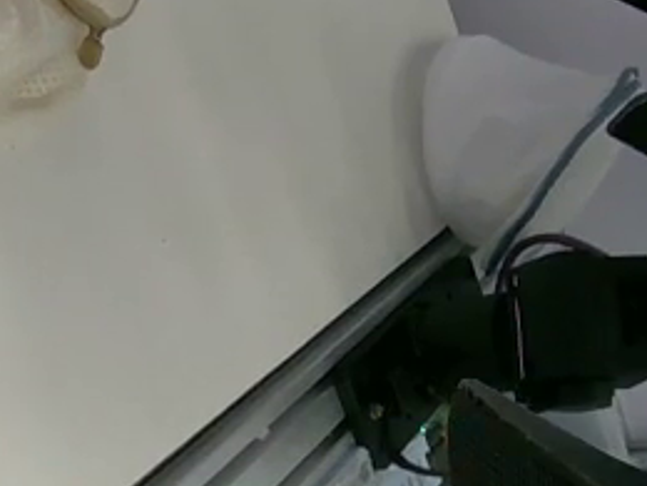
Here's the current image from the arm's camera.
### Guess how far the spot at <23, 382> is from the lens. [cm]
I'd say 39.2 cm.

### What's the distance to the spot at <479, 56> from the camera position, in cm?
Maybe 74.5 cm.

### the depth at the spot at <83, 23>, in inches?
Estimated at 15.2 in.

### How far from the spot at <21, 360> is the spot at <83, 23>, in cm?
About 14.0 cm, straight-line.

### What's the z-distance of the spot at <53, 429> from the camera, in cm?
Approximately 40.0 cm.

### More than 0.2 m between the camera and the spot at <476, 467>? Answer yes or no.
No

